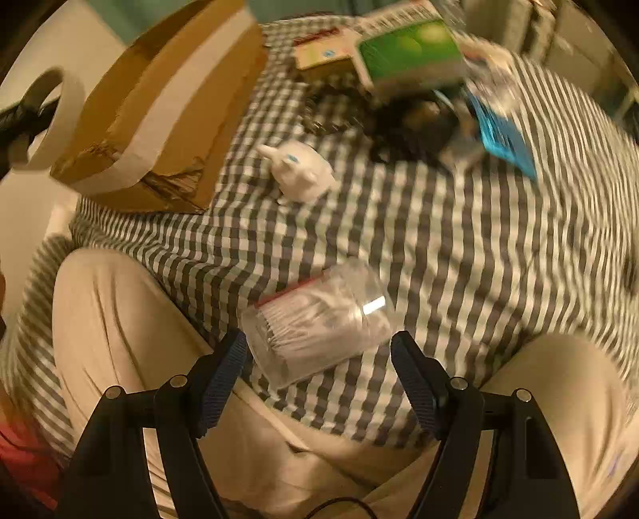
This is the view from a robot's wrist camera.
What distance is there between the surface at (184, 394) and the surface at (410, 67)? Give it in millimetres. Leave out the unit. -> 236
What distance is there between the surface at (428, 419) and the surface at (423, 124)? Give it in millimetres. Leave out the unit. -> 209
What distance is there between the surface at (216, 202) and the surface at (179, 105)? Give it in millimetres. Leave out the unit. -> 110
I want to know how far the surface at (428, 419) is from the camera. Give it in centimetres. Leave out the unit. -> 6.4
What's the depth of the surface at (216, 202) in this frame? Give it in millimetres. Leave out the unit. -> 235
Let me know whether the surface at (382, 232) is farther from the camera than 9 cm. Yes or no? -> yes
